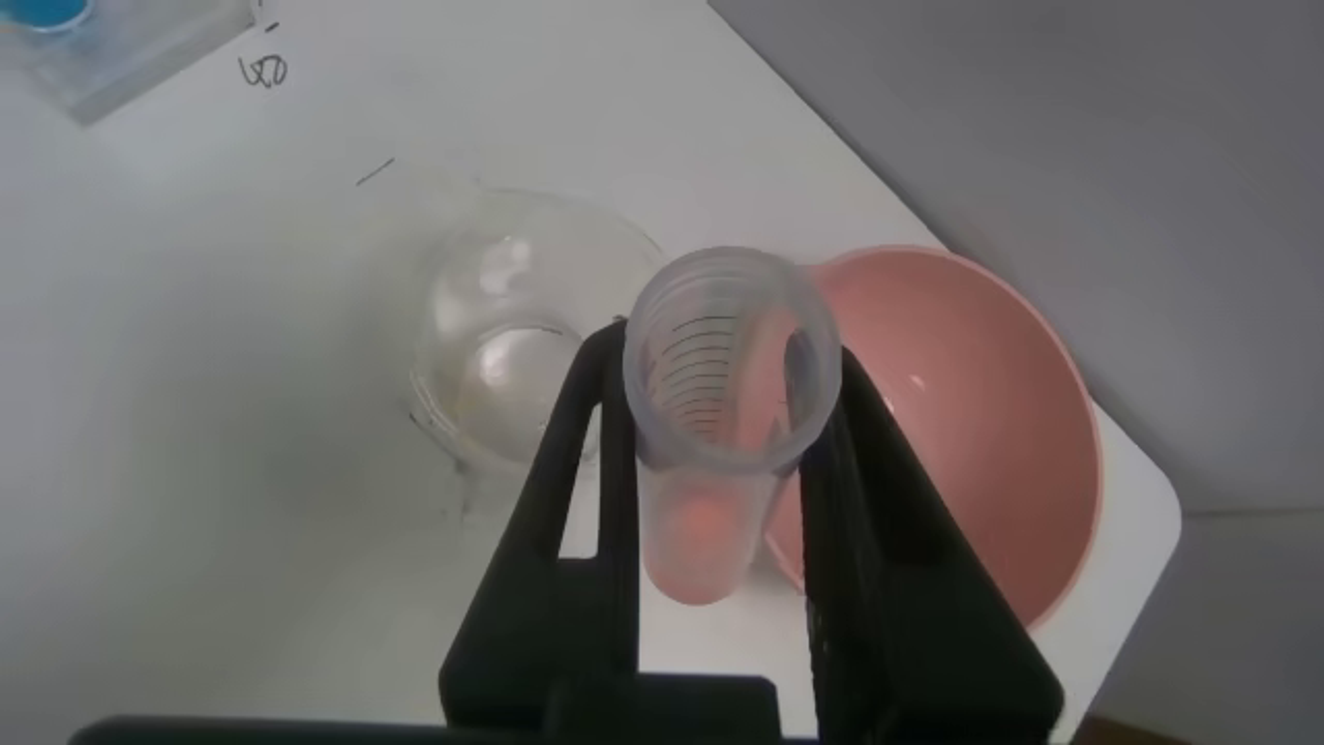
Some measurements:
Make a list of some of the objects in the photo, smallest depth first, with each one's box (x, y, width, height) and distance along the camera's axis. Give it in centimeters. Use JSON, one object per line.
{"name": "clear container", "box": [2, 0, 252, 124], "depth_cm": 25.3}
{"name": "pink bowl", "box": [765, 246, 336, 381], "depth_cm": 29.0}
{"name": "clear container", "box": [410, 188, 254, 290], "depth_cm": 29.1}

